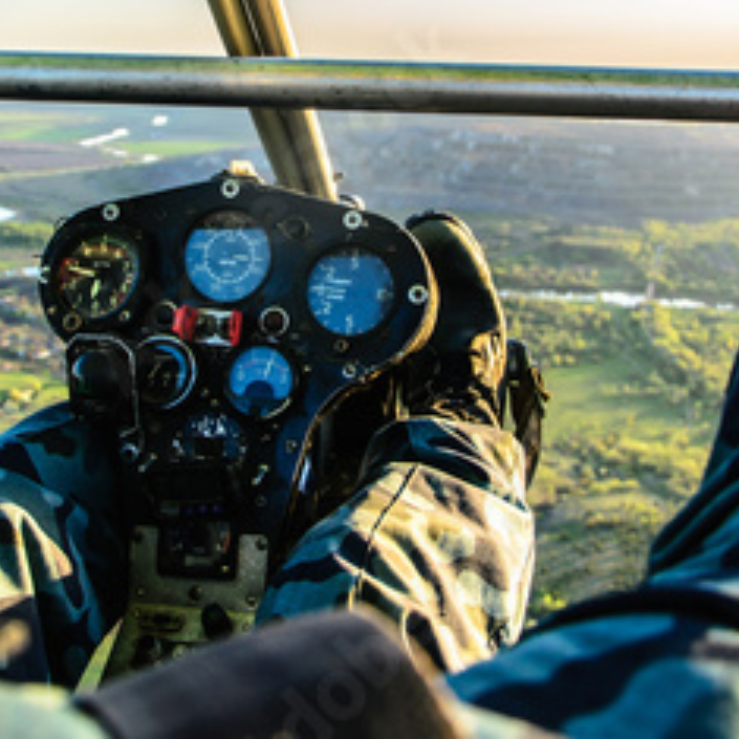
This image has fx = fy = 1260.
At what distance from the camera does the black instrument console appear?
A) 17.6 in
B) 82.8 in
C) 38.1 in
C
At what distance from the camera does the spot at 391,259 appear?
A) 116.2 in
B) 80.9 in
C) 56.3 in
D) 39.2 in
D
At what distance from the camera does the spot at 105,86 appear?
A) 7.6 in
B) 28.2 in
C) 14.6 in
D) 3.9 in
B
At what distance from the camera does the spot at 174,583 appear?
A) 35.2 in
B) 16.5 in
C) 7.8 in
A
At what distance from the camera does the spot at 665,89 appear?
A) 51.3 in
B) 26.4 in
B
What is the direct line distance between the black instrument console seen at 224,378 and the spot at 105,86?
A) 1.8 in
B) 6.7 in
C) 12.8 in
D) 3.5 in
C
